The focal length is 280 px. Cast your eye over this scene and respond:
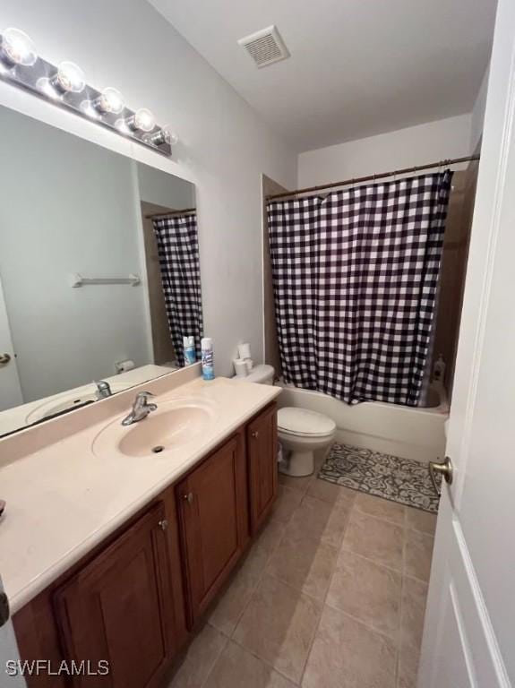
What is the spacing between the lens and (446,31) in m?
1.38

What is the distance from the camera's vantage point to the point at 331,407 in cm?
230

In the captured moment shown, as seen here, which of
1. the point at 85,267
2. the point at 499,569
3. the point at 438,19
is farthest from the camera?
the point at 438,19

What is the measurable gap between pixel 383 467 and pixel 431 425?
451mm

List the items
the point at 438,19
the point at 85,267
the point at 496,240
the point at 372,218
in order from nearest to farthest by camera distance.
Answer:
the point at 496,240 → the point at 85,267 → the point at 438,19 → the point at 372,218

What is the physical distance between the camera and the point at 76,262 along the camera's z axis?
1062 mm

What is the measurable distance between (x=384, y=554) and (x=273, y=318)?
5.69 feet

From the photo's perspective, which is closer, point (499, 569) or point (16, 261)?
point (499, 569)

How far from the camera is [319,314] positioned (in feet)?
7.26

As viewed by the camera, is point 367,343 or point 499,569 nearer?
point 499,569

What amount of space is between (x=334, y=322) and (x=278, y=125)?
1.54 metres

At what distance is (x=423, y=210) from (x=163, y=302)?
66.5 inches

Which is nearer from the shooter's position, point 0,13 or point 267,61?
point 0,13

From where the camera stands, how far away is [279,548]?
1.48m

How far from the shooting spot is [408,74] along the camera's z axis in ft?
5.44

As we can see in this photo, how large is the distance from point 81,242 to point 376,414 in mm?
2113

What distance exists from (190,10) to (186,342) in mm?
1494

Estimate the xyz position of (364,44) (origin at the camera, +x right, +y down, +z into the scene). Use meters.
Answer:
(0.54, -1.53, 1.45)

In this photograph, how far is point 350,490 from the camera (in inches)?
73.2

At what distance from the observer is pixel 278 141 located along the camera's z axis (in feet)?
7.46

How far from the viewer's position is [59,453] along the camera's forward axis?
3.04ft

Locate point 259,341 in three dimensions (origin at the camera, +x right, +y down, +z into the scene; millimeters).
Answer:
(14, -18, 2287)

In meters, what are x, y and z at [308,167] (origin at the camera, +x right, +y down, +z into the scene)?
(0.47, -1.63, 2.62)
